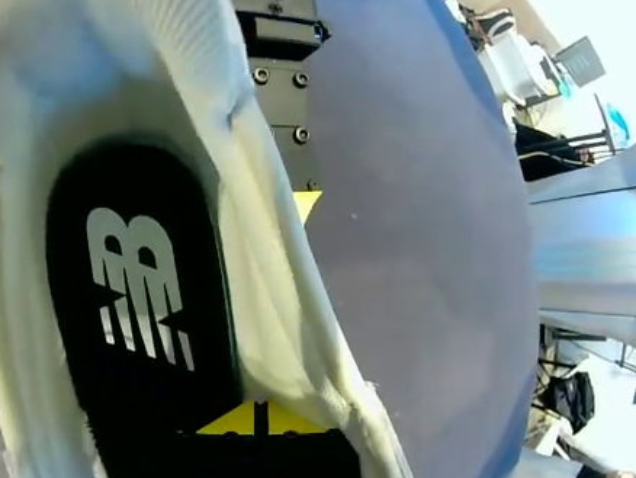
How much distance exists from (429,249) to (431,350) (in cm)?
6.8

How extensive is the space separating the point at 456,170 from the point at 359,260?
12.3 cm

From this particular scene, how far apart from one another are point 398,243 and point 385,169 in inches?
1.82

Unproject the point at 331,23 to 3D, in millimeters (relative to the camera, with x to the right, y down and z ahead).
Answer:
(18, -163, 191)

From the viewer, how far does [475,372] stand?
0.213 metres

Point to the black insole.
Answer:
(143, 321)

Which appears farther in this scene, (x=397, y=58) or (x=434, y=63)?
(x=434, y=63)

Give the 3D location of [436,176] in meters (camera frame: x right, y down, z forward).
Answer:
(0.087, -0.047, 0.210)

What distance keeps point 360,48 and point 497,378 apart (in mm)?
297

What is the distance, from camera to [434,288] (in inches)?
7.68

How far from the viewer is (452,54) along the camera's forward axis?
0.861 feet

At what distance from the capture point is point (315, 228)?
159mm

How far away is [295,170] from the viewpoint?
95 millimetres

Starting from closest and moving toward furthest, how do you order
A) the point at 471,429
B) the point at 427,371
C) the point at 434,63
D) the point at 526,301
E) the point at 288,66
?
the point at 288,66
the point at 427,371
the point at 471,429
the point at 434,63
the point at 526,301

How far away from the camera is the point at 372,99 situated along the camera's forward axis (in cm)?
19.2

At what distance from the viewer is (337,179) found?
0.556 feet

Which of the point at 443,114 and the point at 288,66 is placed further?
the point at 443,114

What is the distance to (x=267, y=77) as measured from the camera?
0.089m
